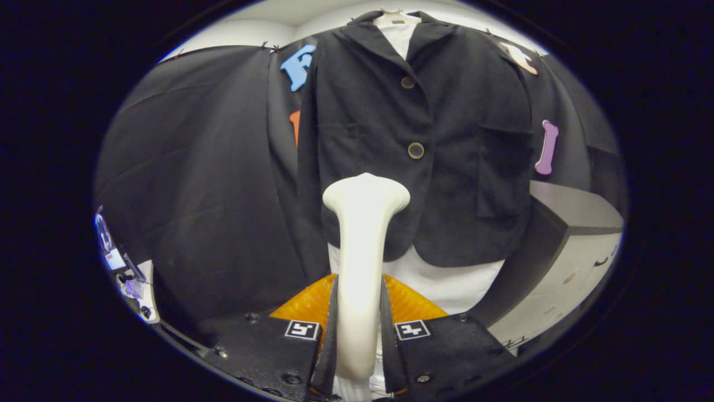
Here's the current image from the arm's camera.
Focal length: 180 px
Relative to the camera, the garment steamer at pixel 362,252 sits at a depth of 129mm.
The actual distance between the white garment at pixel 446,279 and the point at 438,197 is close to 165mm.
The depth at the dark jacket at pixel 424,139 is 223mm.
The camera is separated from the white garment at pixel 446,279 by 258mm.
The point at 438,197 is at a depth of 242mm.
The point at 268,272 lies at a distance from the point at 312,201 of about 952mm.
